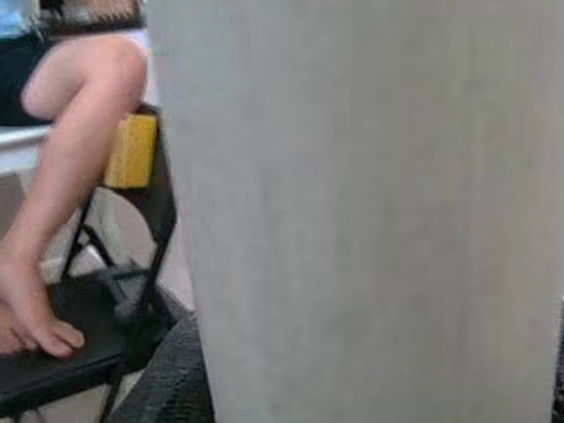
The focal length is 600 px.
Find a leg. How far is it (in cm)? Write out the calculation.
Location: (87, 82)
Edge pixels: (26, 328), (96, 38)
Apparent size = sqrt((96 - 26)^2 + (328 - 38)^2) = 298 px
Physical size: about 47.3 cm
Distance from the camera = focal length * physical size / apparent size = 600 * 47.3 / 298 = 95.2 cm
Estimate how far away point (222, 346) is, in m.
0.058
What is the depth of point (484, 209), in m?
0.055
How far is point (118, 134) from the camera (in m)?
0.923
